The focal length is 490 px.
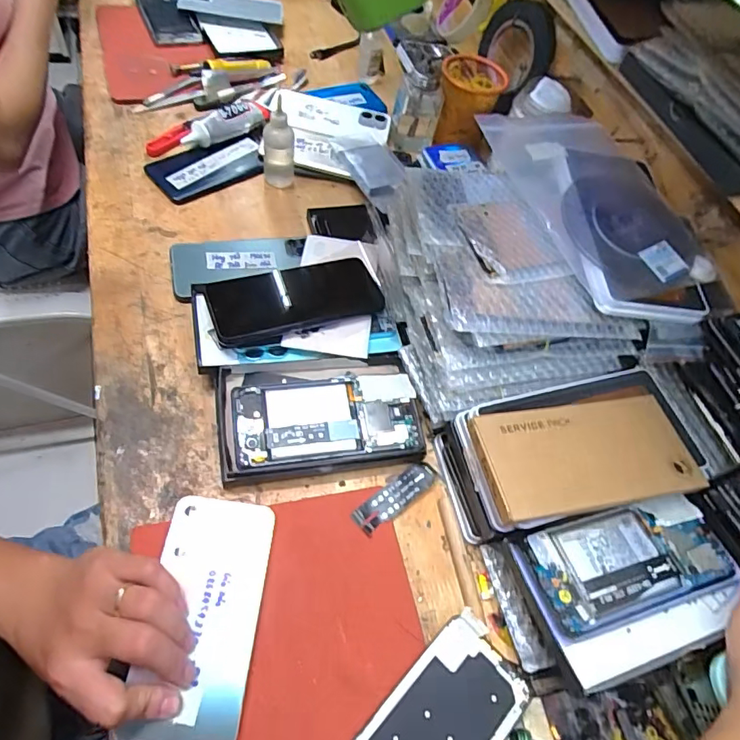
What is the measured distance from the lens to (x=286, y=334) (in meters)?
0.453

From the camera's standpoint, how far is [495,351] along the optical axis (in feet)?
1.343

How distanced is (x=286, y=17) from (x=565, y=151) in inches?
24.64

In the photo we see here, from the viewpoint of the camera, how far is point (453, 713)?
0.333 metres

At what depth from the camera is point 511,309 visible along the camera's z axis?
0.395 m

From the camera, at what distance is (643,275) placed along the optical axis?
41.0 cm

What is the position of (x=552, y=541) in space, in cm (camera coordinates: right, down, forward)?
(13.5, 12.8, 36.5)

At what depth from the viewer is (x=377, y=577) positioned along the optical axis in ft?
1.261

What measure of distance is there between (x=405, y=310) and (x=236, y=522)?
0.841 feet

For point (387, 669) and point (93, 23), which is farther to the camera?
point (93, 23)

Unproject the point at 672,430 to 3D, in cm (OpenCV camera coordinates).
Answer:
(24.5, 5.0, 40.3)

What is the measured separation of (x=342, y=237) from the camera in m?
0.549

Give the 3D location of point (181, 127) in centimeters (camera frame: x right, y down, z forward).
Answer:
(-23.6, -30.1, 60.5)

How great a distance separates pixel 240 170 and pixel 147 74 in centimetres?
21.0

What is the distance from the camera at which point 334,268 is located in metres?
0.504

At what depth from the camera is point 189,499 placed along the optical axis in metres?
0.374

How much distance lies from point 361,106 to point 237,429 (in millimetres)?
532

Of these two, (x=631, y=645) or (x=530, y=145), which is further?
(x=530, y=145)

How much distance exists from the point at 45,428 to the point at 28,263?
1.569 ft

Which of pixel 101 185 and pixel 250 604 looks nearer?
pixel 250 604

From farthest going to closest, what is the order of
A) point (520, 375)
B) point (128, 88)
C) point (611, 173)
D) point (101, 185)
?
point (128, 88), point (101, 185), point (611, 173), point (520, 375)

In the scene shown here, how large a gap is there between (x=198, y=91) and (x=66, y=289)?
38.0cm

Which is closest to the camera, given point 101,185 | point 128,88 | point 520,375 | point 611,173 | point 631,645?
point 631,645
